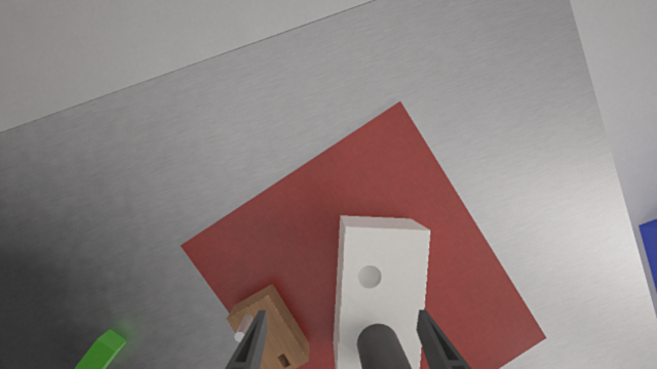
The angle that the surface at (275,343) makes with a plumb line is 90°.
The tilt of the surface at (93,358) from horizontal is 0°.
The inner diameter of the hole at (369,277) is 2.2 cm.
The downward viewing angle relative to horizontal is 85°.
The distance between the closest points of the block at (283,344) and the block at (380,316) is 2.6 cm.
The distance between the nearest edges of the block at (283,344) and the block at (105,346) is 12.5 cm.
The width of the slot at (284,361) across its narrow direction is 0.8 cm.
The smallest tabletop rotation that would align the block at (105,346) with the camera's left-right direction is 52°.
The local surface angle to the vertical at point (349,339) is 90°.
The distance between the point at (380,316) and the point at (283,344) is 10.5 cm.
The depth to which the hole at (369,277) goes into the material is 0.8 cm.
